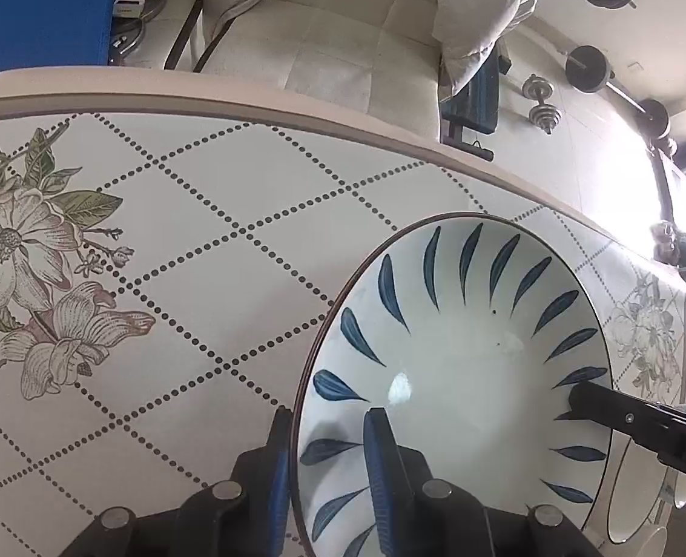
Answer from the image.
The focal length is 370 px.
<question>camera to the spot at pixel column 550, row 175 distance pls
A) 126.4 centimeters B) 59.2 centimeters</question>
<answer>A</answer>
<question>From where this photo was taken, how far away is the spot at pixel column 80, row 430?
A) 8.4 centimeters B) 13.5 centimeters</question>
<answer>B</answer>
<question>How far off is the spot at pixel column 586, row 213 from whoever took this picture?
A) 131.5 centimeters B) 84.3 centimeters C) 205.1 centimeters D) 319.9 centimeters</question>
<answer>A</answer>
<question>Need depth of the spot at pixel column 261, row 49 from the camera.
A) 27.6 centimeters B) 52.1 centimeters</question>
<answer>B</answer>
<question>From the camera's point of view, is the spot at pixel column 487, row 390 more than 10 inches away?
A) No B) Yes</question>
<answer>A</answer>
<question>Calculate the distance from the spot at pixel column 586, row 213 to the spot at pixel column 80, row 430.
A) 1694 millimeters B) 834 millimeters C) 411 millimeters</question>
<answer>A</answer>
